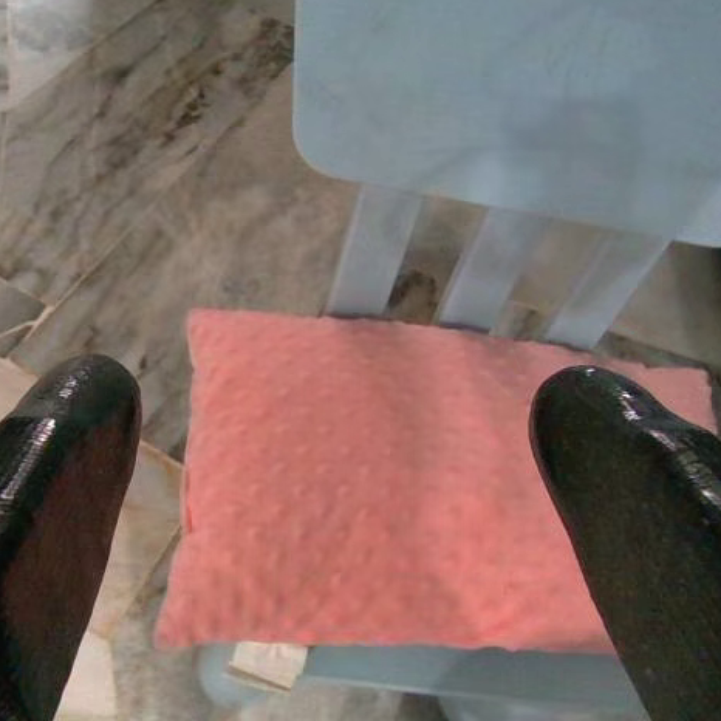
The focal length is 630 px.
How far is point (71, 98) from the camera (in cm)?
101.5
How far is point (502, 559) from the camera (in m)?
0.396
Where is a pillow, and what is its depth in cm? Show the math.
Location: (399, 506)
Edges: (429, 643), (451, 329)
Apparent size = √((451 - 429)² + (643 - 329)²) = 315 px
Actual size ≈ 21.9 cm
Distance = focal length × actual size / apparent size = 630 × 21.9 / 315 = 43.8 cm
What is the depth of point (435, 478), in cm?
40.7
